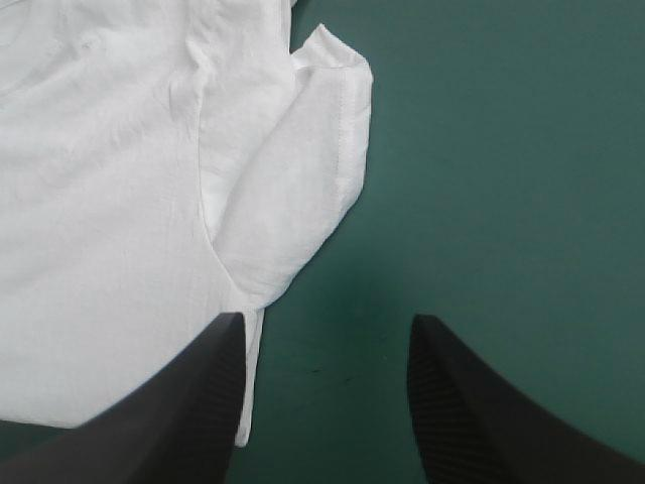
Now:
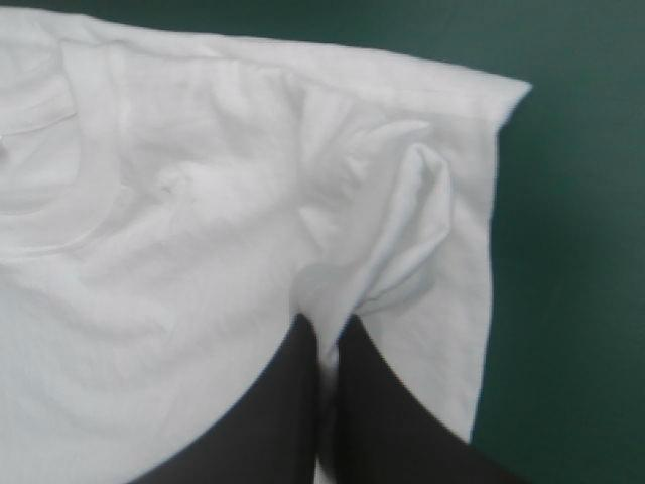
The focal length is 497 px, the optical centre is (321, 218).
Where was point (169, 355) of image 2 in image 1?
[69, 168]
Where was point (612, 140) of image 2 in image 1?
[345, 19]
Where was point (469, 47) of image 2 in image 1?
out of view
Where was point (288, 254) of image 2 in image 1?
[169, 83]
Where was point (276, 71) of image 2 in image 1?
out of view
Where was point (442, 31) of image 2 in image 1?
out of view
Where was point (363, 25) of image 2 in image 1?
out of view
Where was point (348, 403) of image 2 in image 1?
on the gripper
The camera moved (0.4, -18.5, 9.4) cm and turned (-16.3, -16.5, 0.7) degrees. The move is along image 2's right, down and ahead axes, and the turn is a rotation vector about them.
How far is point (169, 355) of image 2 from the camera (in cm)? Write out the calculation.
Same point in image 1: (69, 168)
Lens distortion: small
With the camera's turn undone = (69, 168) rotated by (16.3, 16.5, -0.7) degrees = (219, 31)
Disparity in y = 31 − 355 = -324 px
Pixels from centre = 31 − 218 = -187 px
Depth = (focal length × move down − pixels from centre × move ahead) / disparity = (497 × (-18.5) − (-187) × 9.4) / (-324) = (-9194.5 − (-1757.8)) / (-324) = -7436.7 / (-324) = 23.0 cm
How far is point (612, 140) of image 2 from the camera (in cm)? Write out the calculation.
Same point in image 1: (345, 19)
Lens distortion: small
With the camera's turn undone = (345, 19) rotated by (16.3, 16.5, -0.7) degrees = (511, -195)
Disparity in y = -195 − 140 = -335 px
Pixels from centre = -195 − 218 = -413 px
Depth = (focal length × move down − pixels from centre × move ahead) / disparity = (497 × (-18.5) − (-413) × 9.4) / (-335) = (-9194.5 − (-3882.2)) / (-335) = -5312.3 / (-335) = 15.9 cm
